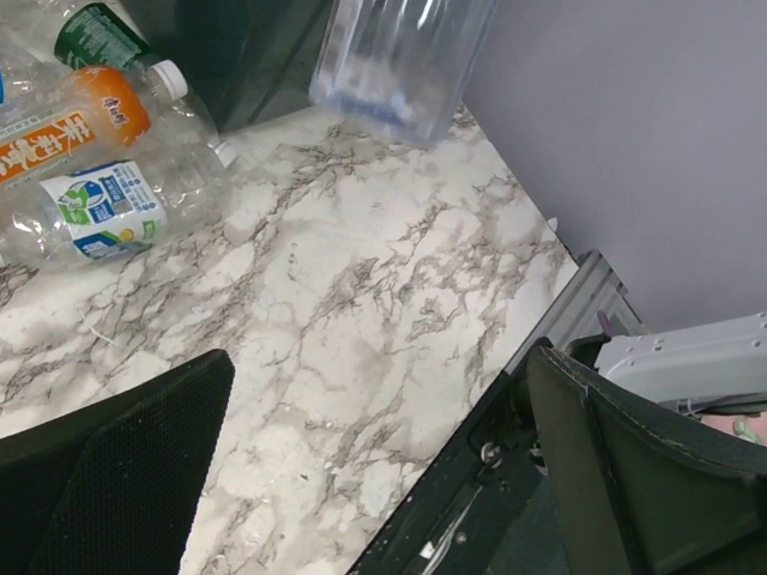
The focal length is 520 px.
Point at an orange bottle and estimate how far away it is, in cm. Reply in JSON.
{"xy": [65, 126], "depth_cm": 37.7}
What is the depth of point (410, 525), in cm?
52.9
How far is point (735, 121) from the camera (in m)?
0.611
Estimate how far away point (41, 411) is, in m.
0.390
